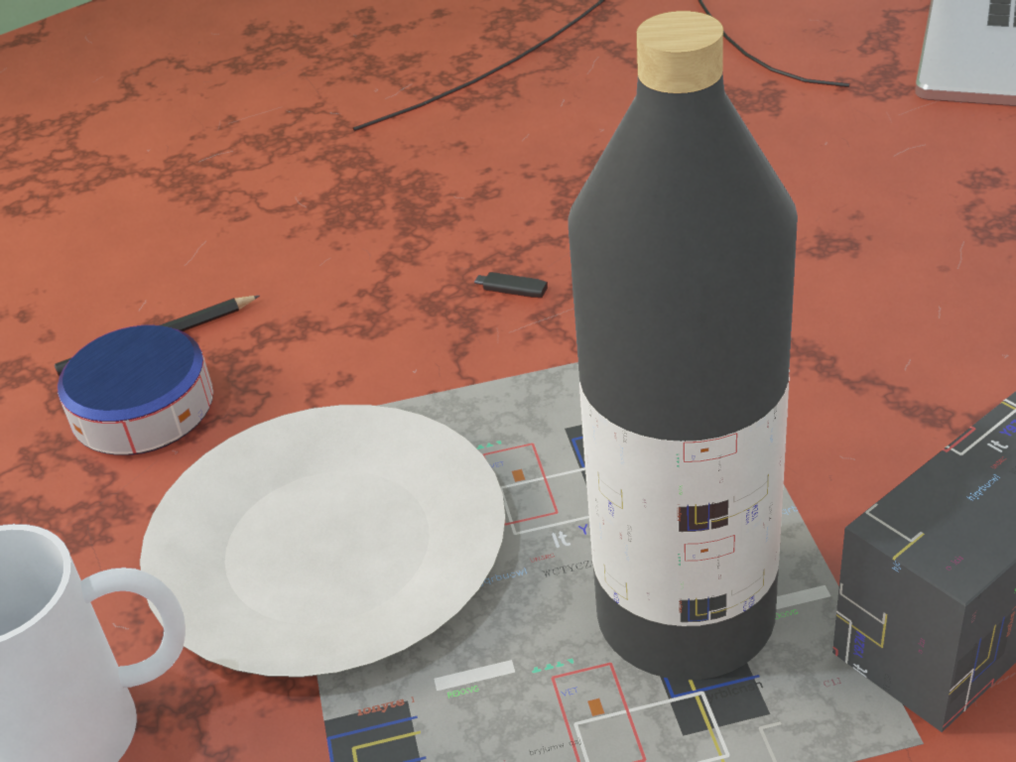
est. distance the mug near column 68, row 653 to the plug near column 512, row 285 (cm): 39.1
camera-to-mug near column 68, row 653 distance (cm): 60.6
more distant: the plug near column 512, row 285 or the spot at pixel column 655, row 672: plug near column 512, row 285
